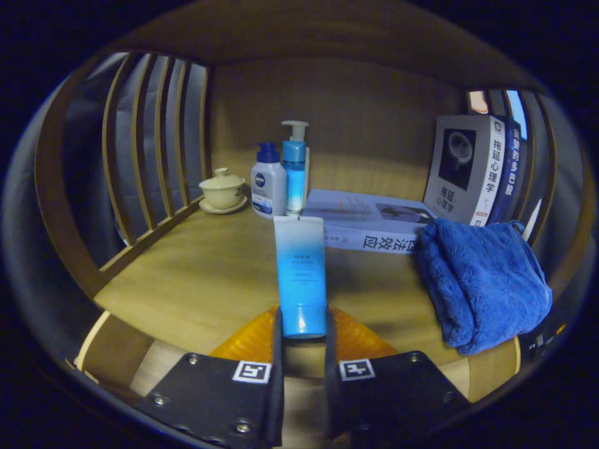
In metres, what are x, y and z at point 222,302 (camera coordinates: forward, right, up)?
(0.169, -0.073, -0.083)

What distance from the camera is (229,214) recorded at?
345 mm

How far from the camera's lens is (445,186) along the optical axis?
0.922ft

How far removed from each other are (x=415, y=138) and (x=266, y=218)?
329 millimetres

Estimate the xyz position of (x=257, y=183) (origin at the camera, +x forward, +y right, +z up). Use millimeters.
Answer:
(305, -65, 72)

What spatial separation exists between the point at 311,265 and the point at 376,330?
0.091 metres

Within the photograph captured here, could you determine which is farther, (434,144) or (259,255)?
(434,144)

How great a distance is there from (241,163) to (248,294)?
1.001 feet

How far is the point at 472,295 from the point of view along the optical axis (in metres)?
0.106

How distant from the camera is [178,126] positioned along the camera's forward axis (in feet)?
0.842

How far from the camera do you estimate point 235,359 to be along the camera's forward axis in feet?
0.223

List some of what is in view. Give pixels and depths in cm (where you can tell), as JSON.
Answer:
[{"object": "saucer", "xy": [224, 209], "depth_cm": 33.4}, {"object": "blue pump bottle", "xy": [294, 171], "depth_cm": 30.5}, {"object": "blue-and-white tube", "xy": [300, 277], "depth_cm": 13.4}, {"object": "blue towel", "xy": [481, 283]}, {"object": "white lotion bottle", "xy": [268, 187], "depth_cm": 29.9}]

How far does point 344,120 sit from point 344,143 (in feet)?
0.168

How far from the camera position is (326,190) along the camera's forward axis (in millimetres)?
385

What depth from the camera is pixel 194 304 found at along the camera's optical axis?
0.161 m

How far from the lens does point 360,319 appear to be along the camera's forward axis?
0.155 metres

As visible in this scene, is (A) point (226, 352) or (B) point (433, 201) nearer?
(A) point (226, 352)

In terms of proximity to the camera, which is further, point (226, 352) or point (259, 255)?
point (259, 255)
